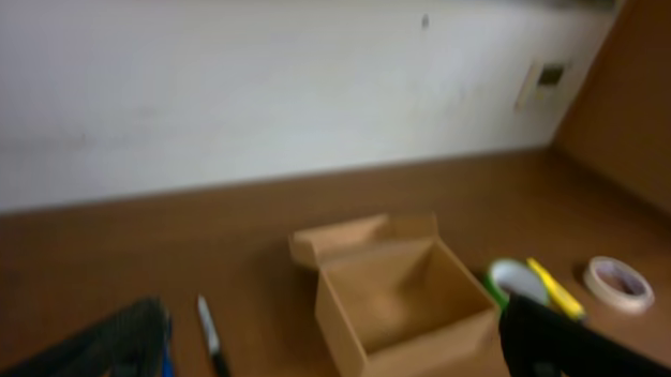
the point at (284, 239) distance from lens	0.632 m
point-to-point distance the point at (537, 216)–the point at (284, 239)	0.556 m
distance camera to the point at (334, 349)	0.454 m
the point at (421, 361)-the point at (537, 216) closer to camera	The point at (421, 361)
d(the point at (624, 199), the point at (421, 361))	0.774 m
